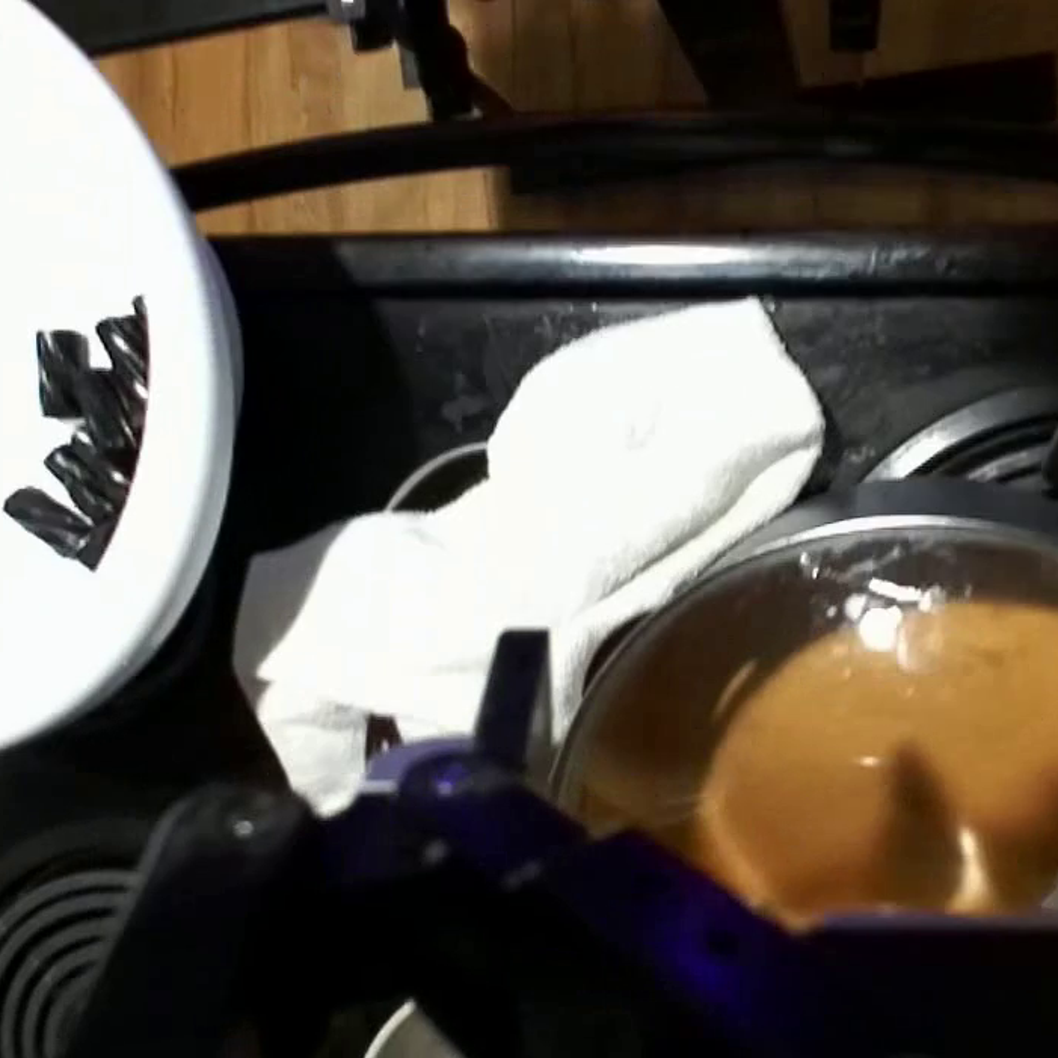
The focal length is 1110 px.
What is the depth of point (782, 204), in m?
1.254
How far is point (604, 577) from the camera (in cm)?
40.1
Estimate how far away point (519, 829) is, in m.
0.107
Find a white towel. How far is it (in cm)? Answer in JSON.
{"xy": [661, 427], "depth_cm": 41.4}
